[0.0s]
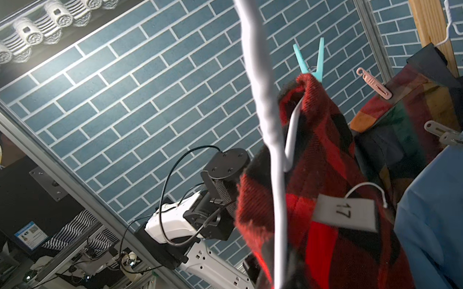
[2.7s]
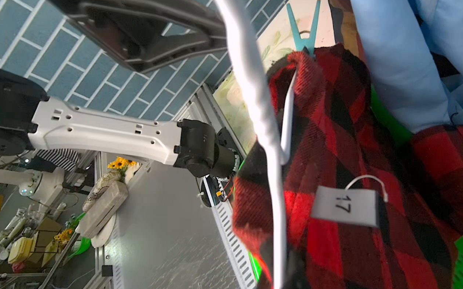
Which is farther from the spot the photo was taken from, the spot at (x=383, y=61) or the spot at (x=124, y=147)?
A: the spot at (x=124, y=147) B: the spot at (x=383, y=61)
A
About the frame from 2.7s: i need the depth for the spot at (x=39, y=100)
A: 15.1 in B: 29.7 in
A
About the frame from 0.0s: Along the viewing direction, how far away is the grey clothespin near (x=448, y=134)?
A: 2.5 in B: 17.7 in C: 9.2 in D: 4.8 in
C
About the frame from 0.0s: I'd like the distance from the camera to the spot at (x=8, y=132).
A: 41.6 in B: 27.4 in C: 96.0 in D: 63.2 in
B
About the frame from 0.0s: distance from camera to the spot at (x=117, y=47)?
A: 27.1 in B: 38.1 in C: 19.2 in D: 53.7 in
A
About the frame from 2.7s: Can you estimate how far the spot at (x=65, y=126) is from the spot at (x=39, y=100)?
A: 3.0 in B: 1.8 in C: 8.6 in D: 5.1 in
B
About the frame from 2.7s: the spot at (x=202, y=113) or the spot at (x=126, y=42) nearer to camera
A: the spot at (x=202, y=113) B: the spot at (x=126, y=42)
B
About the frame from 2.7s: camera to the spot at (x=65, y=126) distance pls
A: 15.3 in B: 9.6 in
A
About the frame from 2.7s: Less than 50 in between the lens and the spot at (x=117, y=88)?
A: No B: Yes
B
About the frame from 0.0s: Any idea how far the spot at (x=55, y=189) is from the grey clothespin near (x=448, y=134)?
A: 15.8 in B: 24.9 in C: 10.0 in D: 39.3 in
D
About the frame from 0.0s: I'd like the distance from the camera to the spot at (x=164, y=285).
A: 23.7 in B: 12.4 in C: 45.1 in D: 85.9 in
C
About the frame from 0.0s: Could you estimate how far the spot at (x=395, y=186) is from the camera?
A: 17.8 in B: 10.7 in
A
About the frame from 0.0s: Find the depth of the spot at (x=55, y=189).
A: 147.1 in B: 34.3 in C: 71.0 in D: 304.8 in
B
